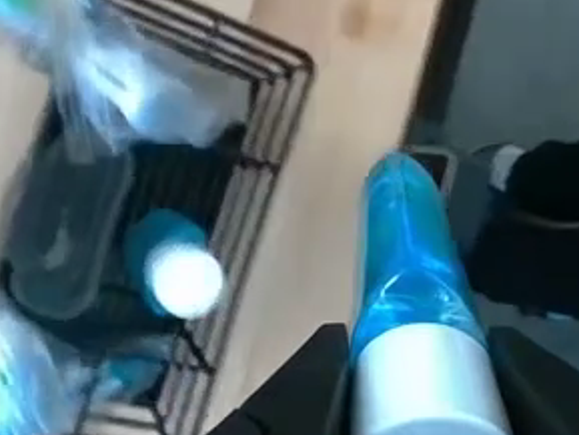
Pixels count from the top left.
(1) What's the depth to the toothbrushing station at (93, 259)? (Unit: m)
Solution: Roughly 0.220 metres.
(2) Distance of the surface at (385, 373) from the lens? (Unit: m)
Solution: It's about 0.086 metres away.
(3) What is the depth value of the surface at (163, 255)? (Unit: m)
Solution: 0.216 metres.
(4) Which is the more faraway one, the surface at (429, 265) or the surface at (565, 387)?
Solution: The more distant is the surface at (429, 265).
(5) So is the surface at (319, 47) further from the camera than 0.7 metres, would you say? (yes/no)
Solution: No
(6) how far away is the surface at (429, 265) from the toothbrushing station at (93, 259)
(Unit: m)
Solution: Somewhere around 0.141 metres.
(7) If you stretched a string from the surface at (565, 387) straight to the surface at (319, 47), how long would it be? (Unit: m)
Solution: Best guess: 0.275 metres.
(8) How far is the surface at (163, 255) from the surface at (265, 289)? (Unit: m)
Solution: Straight line: 0.122 metres.
